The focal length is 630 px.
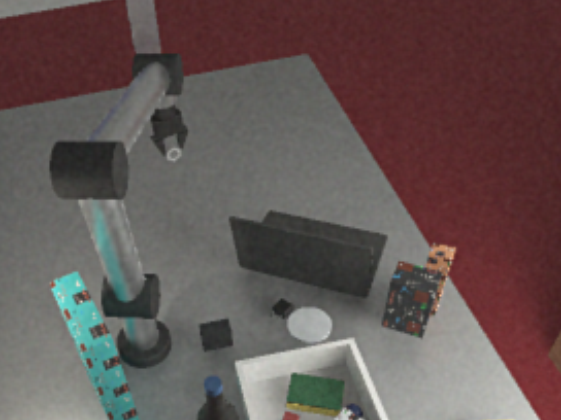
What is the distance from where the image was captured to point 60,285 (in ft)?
3.746

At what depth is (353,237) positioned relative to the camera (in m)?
1.671

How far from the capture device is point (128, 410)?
1.194 meters

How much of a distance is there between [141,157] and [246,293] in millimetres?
661

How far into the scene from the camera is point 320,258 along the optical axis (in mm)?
1451

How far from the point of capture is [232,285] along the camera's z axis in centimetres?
156.1

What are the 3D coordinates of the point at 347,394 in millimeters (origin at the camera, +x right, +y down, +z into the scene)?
(144, 393, 1320)

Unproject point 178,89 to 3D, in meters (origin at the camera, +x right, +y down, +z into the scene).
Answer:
(-0.246, -0.284, 1.543)

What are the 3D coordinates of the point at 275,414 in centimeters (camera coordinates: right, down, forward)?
(-0.8, 42.9, 127.9)

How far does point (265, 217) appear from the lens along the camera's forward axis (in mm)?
1734

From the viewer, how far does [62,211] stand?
1.777m

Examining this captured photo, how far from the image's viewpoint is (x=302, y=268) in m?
1.512

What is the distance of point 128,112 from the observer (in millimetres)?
1208
